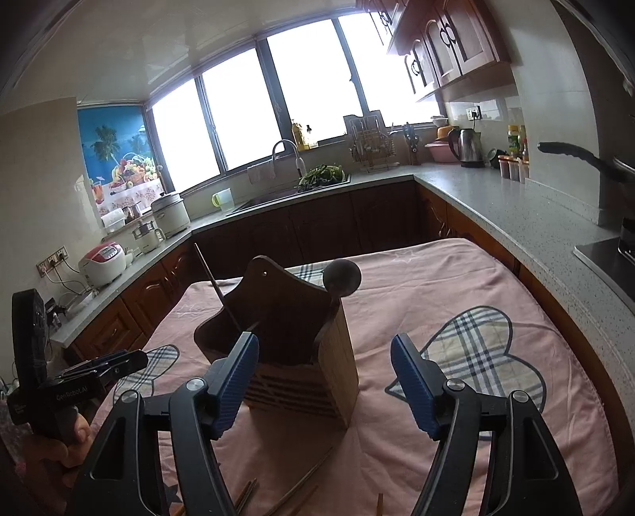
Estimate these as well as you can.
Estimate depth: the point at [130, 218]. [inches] 58 inches
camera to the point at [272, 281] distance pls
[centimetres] 23 centimetres
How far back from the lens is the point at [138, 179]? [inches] 65 inches
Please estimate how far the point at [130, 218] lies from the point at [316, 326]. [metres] 2.03 metres
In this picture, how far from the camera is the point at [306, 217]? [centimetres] 135 centimetres
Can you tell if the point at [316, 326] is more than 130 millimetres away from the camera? yes
